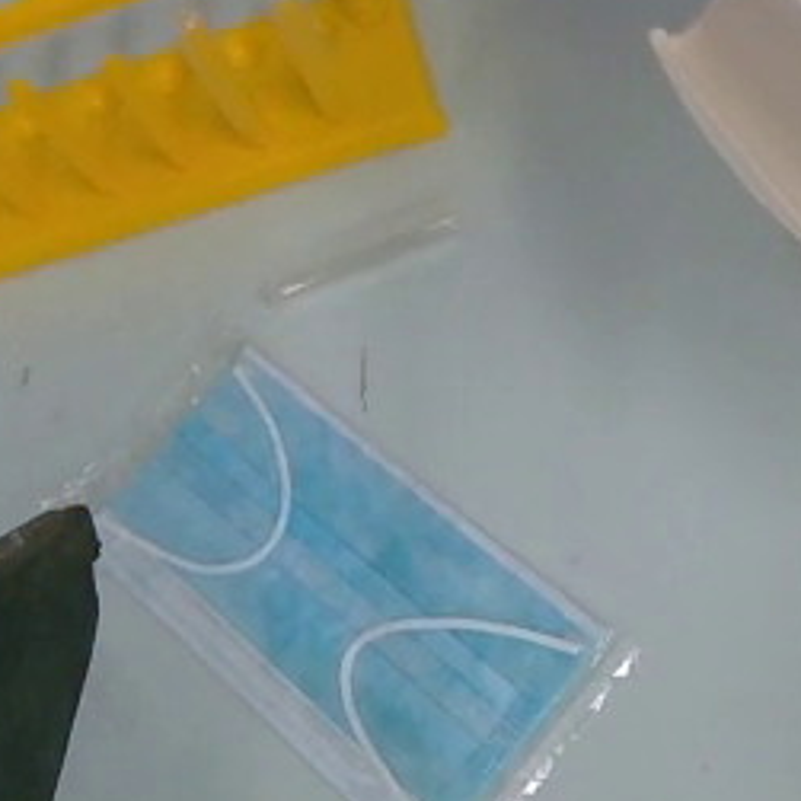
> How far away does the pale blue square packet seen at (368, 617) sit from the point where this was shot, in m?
0.424 metres
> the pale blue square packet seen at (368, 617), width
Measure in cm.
9.3 centimetres
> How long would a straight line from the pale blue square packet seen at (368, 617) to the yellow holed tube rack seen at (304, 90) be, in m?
0.212 metres
